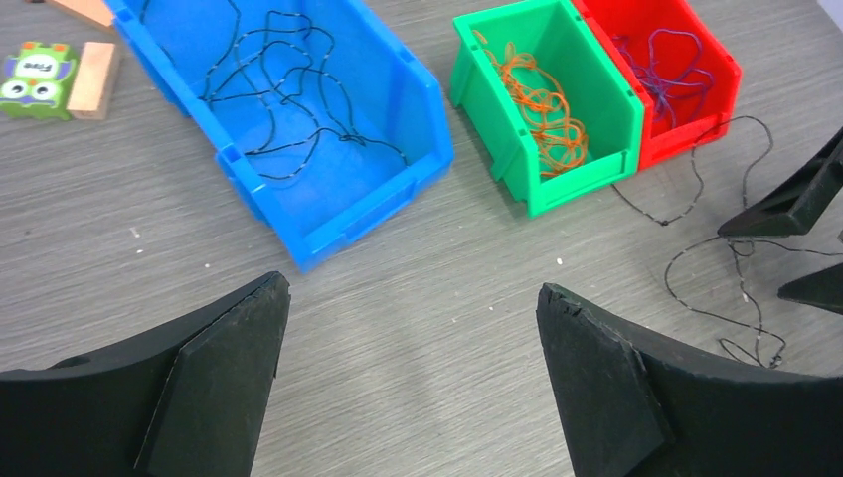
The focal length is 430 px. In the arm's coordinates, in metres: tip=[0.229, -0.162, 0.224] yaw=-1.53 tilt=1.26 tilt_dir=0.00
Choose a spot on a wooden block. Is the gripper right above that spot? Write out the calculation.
Wooden block: pixel (88, 99)
Where the gripper would land: (383, 361)
Gap right in the picture ≈ -0.265 m
Gap up in the picture ≈ 0.215 m
Picture right, in the arm's axes = (cos(yaw), sin(yaw)) = (cos(-1.53), sin(-1.53)) = (0.041, -0.999)
Picture up, in the arm's axes = (-sin(yaw), cos(yaw)) = (0.999, 0.041)
Move = gap right × picture right + gap up × picture up = -0.265 × (0.041, -0.999) + 0.215 × (0.999, 0.041) = (0.204, 0.274) m
Goal = tip + move = (0.229, -0.162) + (0.204, 0.274) = (0.433, 0.112) m
Distance to move = √(0.204² + 0.274²) = 0.342 m
Lined up (within 0.02 m)? 0.342 ≥ 0.02, so no
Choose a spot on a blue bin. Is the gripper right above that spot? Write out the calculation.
Blue bin: pixel (224, 50)
Where the gripper would land: (383, 361)
Gap right in the picture ≈ -0.156 m
Gap up in the picture ≈ 0.270 m
Picture right, in the arm's axes = (cos(yaw), sin(yaw)) = (cos(-1.53), sin(-1.53)) = (0.041, -0.999)
Picture up, in the arm's axes = (-sin(yaw), cos(yaw)) = (0.999, 0.041)
Move = gap right × picture right + gap up × picture up = -0.156 × (0.041, -0.999) + 0.270 × (0.999, 0.041) = (0.263, 0.167) m
Goal = tip + move = (0.229, -0.162) + (0.263, 0.167) = (0.492, 0.005) m
Distance to move = √(0.263² + 0.167²) = 0.312 m
Lined up (within 0.02 m)? 0.312 ≥ 0.02, so no
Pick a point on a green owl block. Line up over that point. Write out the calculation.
Green owl block: pixel (39, 70)
Where the gripper would land: (383, 361)
Gap right in the picture ≈ -0.309 m
Gap up in the picture ≈ 0.239 m
Picture right, in the arm's axes = (cos(yaw), sin(yaw)) = (cos(-1.53), sin(-1.53)) = (0.041, -0.999)
Picture up, in the arm's axes = (-sin(yaw), cos(yaw)) = (0.999, 0.041)
Move = gap right × picture right + gap up × picture up = -0.309 × (0.041, -0.999) + 0.239 × (0.999, 0.041) = (0.226, 0.318) m
Goal = tip + move = (0.229, -0.162) + (0.226, 0.318) = (0.455, 0.156) m
Distance to move = √(0.226² + 0.318²) = 0.390 m
Lined up to begin with (within 0.02 m)? 0.390 ≥ 0.02, so no
